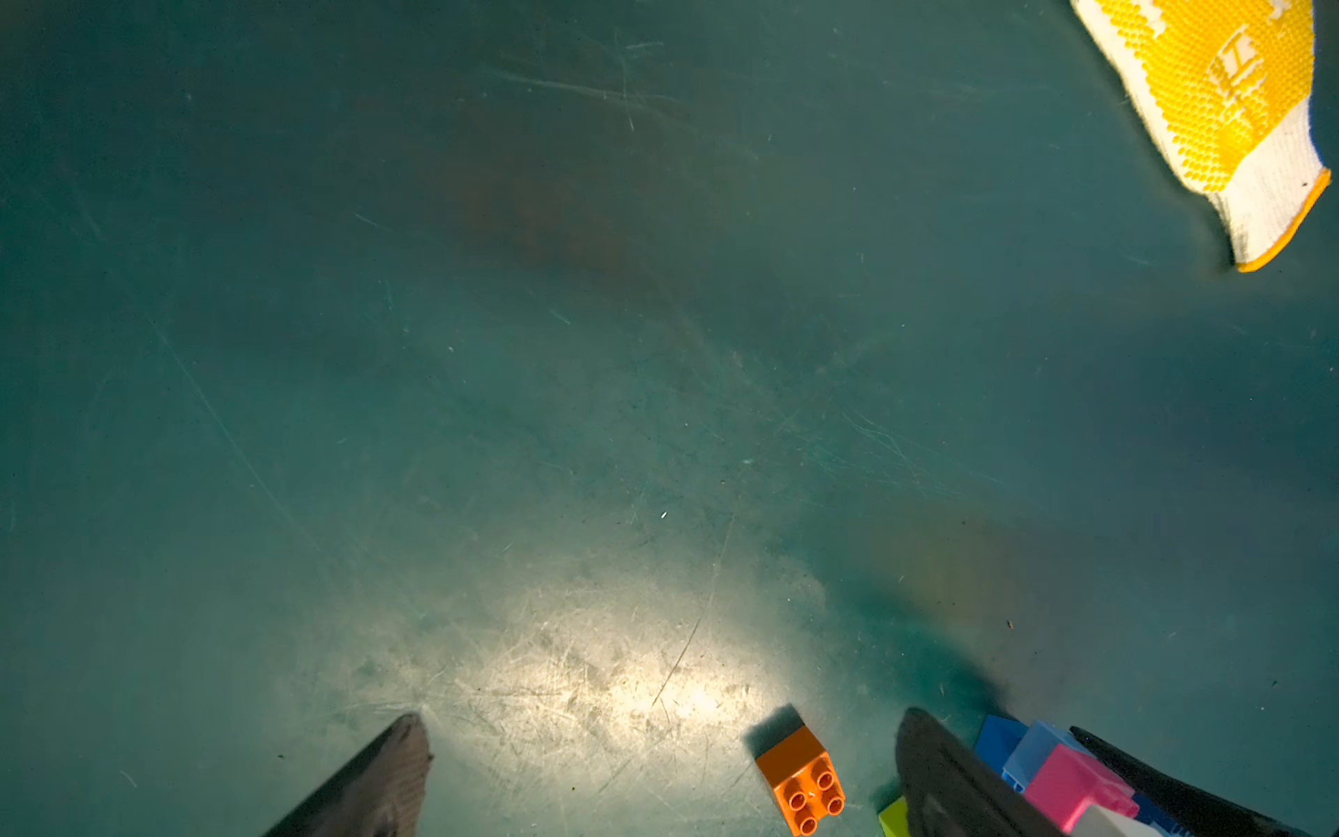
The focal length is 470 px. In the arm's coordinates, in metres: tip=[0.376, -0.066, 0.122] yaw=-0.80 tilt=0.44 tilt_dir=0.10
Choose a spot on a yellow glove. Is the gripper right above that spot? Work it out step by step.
Yellow glove: pixel (1211, 62)
Going straight down, the gripper lands at: (590, 532)
Offset right in the image ≈ 0.316 m
Offset up in the image ≈ 0.210 m
Image right, in the arm's axes = (cos(yaw), sin(yaw)) = (cos(-0.80), sin(-0.80)) = (0.697, -0.717)
Image up, in the arm's axes = (-sin(yaw), cos(yaw)) = (0.717, 0.697)
Move = offset right × image right + offset up × image up = 0.316 × (0.697, -0.717) + 0.210 × (0.717, 0.697) = (0.371, -0.080) m
Target = tip + move = (0.376, -0.066) + (0.371, -0.080) = (0.747, -0.146) m
Distance to move = √(0.371² + (-0.080)²) = 0.380 m
Lined up (within 0.02 m)? 0.380 ≥ 0.02, so no
